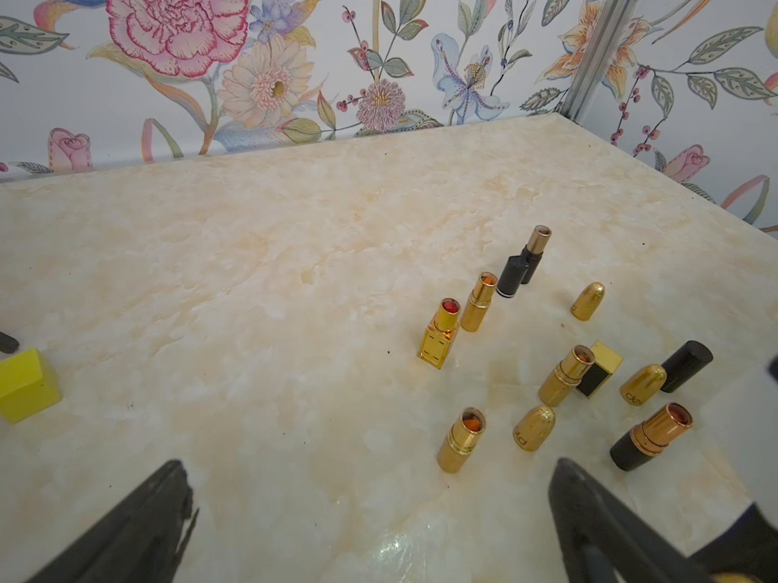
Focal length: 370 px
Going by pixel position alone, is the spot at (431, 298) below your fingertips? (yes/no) No.
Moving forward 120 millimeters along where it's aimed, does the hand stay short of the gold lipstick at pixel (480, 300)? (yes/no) Yes.
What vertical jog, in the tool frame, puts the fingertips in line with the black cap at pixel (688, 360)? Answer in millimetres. Down by 113 millimeters.
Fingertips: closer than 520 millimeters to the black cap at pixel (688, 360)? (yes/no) Yes.
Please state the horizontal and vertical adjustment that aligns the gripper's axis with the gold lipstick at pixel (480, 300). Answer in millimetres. Right by 98 millimeters; down by 84 millimeters.
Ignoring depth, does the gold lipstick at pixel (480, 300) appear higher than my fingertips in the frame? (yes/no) Yes.
